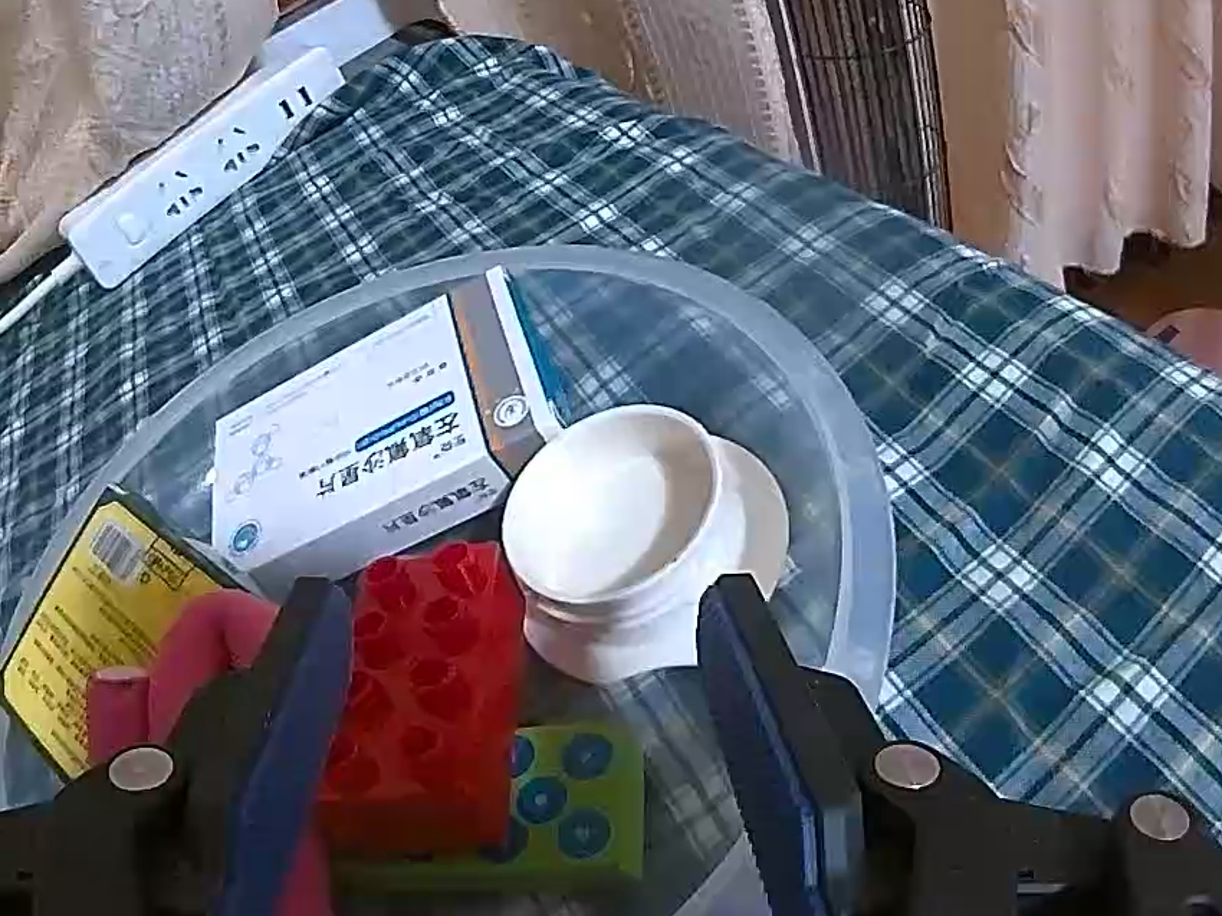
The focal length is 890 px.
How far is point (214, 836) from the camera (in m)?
0.07
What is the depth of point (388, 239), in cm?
35.8
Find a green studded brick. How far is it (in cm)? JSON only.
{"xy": [577, 808], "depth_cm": 14.4}
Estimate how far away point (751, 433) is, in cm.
20.7
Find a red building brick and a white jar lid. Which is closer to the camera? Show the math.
Red building brick: pixel (433, 693), depth ≈ 14.7 cm
White jar lid: pixel (627, 506), depth ≈ 19.3 cm
Depths: 14.7 < 19.3
Closer: red building brick
